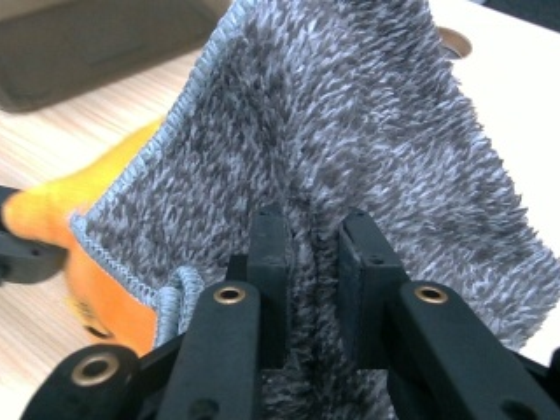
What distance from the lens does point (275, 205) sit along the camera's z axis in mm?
100

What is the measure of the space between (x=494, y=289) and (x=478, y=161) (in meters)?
0.043

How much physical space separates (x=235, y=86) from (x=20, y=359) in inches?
7.09

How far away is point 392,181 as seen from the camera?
0.114 meters

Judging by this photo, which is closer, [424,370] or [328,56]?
[424,370]

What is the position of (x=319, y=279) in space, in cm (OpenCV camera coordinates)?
(1.0, 1.7, 9.5)

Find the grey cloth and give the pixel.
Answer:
[359, 132]

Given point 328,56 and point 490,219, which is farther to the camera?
point 490,219

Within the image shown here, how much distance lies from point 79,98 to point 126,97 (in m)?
0.035

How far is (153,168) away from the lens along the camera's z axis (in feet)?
0.308

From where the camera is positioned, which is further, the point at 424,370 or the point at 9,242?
the point at 9,242

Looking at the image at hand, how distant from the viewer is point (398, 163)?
11.5cm

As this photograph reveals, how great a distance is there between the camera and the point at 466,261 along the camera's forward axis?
12.9 centimetres

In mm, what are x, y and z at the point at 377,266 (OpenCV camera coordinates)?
(19, 11, 76)

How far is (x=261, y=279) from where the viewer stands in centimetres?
7.5

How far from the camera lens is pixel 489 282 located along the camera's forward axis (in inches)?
5.03

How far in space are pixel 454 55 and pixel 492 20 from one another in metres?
0.077

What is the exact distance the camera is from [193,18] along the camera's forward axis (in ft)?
0.968
